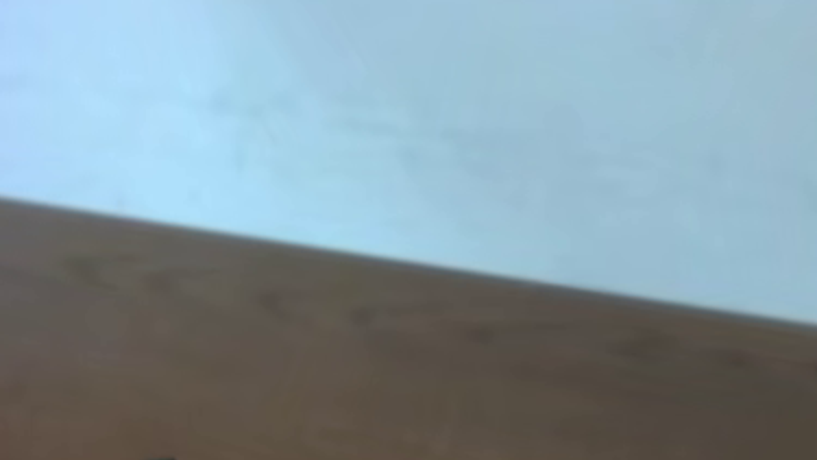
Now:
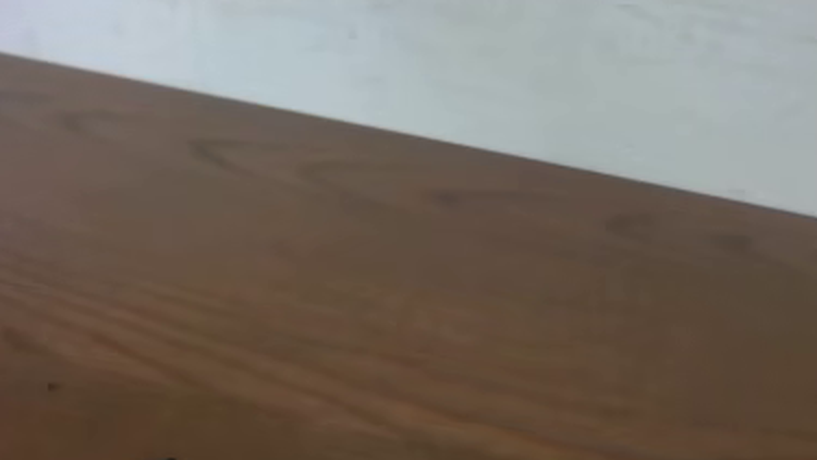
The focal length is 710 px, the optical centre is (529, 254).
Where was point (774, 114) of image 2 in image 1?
[765, 238]
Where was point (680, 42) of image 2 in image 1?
[677, 183]
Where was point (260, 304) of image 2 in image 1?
[333, 454]
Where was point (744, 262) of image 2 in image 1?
[743, 378]
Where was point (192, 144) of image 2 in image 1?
[263, 295]
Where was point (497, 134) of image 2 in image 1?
[522, 264]
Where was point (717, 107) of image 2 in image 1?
[714, 235]
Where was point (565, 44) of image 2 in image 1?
[576, 189]
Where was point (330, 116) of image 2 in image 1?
[376, 254]
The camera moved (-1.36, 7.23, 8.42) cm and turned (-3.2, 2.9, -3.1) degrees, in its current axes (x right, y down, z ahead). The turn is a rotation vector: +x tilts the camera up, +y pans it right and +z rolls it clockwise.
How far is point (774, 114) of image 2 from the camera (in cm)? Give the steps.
In image 1: (765, 238)
Lens distortion: small
Without the rotation = (765, 238) rotated by (3.2, -2.9, 3.1) degrees = (728, 210)
Shift in y = 210 - 114 = 96 px
Pixels from centre = 210 - 254 = -44 px
Depth = (focal length × move down - pixels from centre × move ahead) / shift = (710 × 7.23 - (-44) × 8.42) / 96 = (5133.3 - (-370.48)) / 96 = 5503.78 / 96 = 57.3 cm
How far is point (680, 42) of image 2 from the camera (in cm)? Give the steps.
In image 1: (677, 183)
Lens distortion: small
Without the rotation = (677, 183) rotated by (3.2, -2.9, 3.1) degrees = (645, 151)
Shift in y = 151 - 42 = 109 px
Pixels from centre = 151 - 254 = -103 px
Depth = (focal length × move down - pixels from centre × move ahead) / shift = (710 × 7.23 - (-103) × 8.42) / 109 = (5133.3 - (-867.26)) / 109 = 6000.56 / 109 = 55.1 cm
